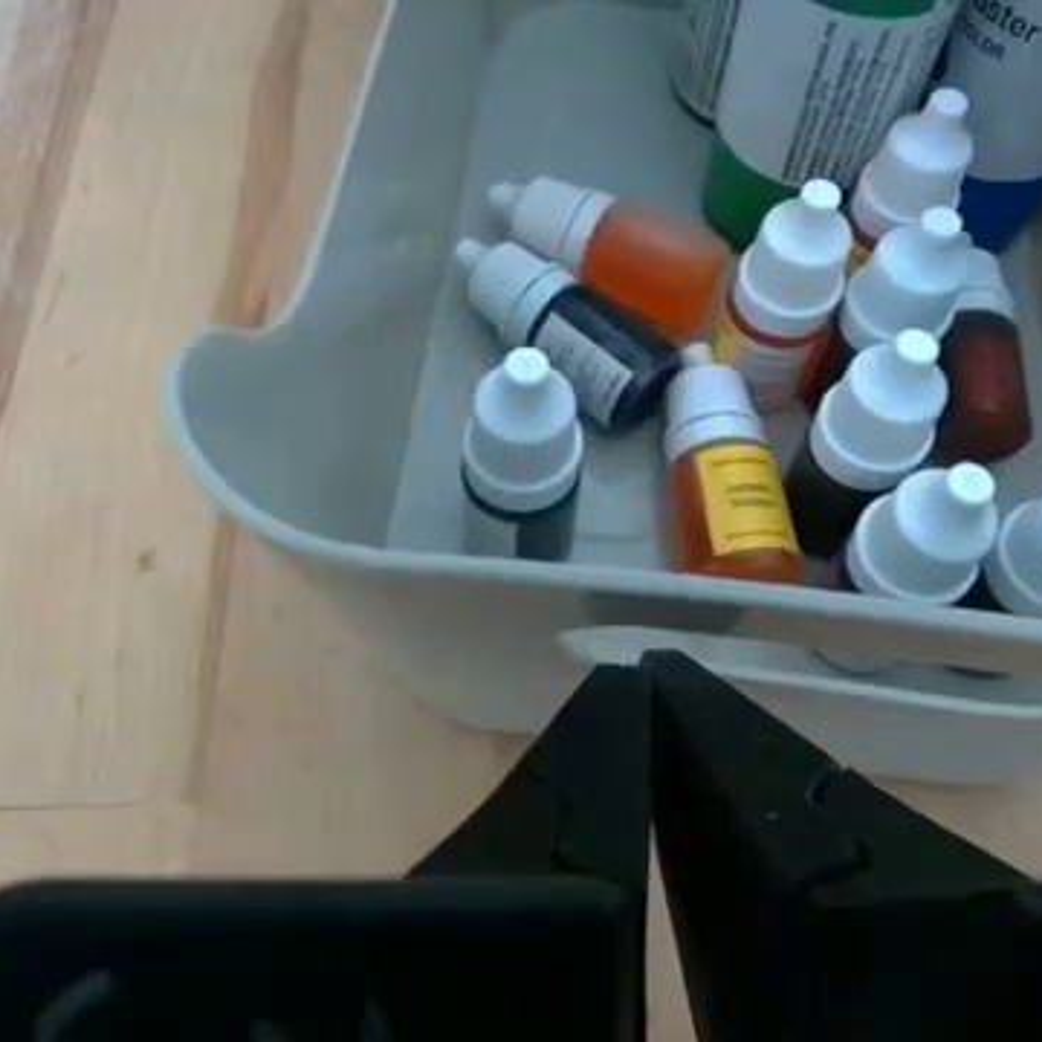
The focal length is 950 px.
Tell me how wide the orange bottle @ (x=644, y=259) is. 17 millimeters
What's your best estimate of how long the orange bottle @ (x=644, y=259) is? 45 millimeters
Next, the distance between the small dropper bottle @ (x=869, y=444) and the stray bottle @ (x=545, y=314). 65 millimeters
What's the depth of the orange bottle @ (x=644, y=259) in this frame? 177 millimeters
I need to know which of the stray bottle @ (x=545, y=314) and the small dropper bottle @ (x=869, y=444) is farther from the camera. the stray bottle
